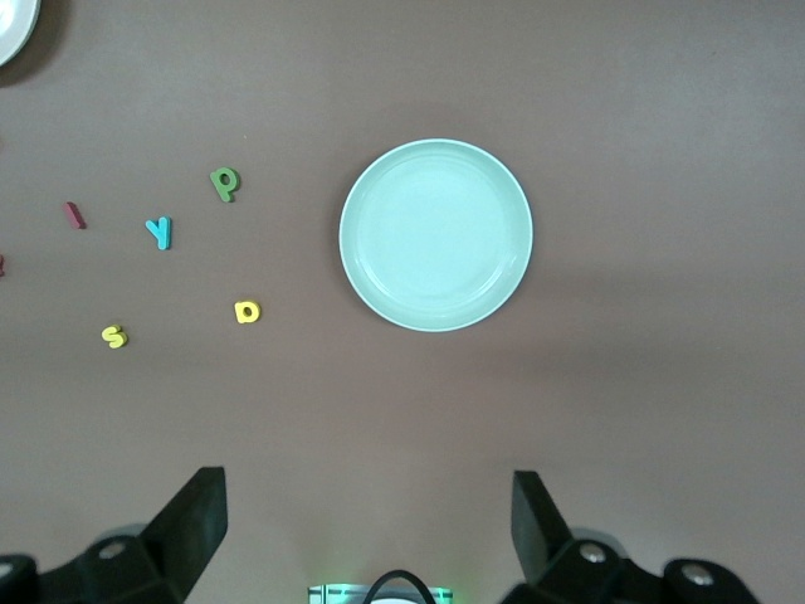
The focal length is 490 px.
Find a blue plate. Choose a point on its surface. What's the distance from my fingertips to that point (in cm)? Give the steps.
Where the fingertips would meet: pixel (373, 481), depth ≈ 16.4 cm
Blue plate: pixel (437, 233), depth ≈ 51.7 cm
Ahead = object depth - fingertip depth = 51.7 - 16.4 = 35.3 cm
Right of the fingertips ≈ 4.4 cm
Down from the fingertips ≈ -13.5 cm
Total distance = √(ahead² + right² + down²) = √(35.3² + 4.4² + (-13.5)²) = 38.0 cm
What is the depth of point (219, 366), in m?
0.565
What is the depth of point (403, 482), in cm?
61.3
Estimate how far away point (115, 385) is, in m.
0.571
